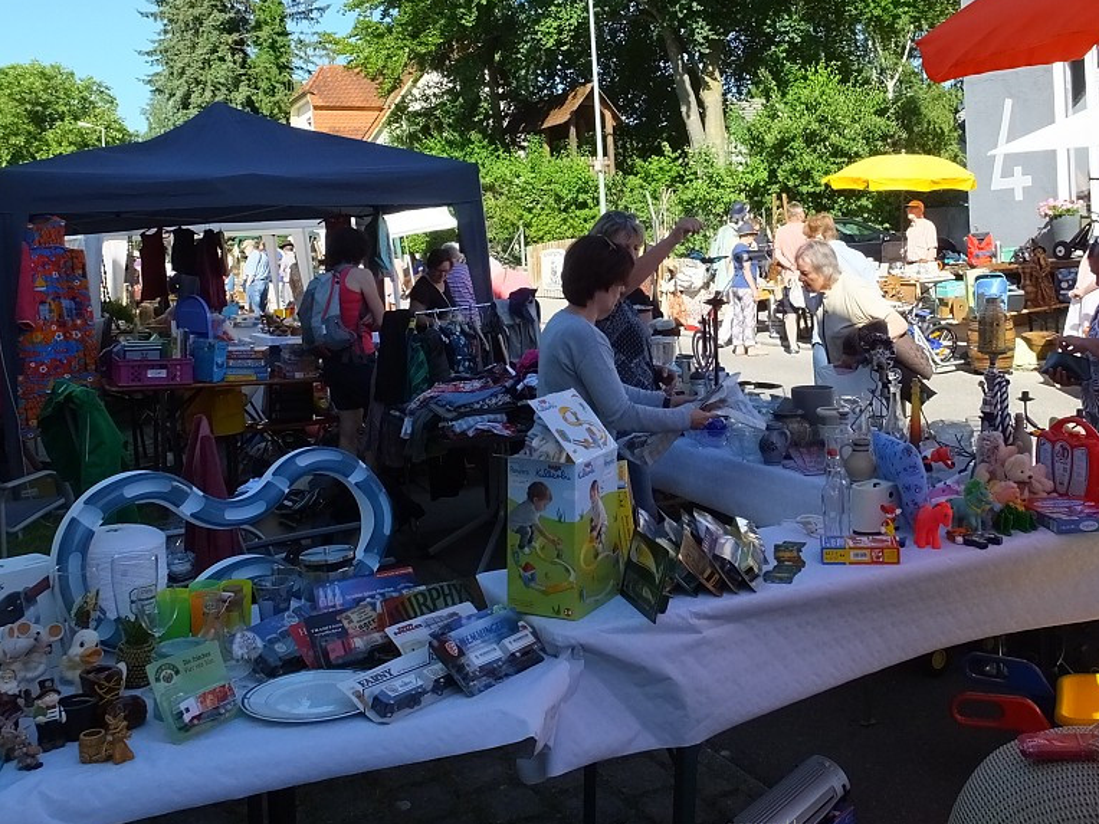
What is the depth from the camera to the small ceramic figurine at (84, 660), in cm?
206.6
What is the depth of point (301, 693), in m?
2.066
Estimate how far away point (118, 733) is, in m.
1.888
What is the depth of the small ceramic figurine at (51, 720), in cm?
193.1
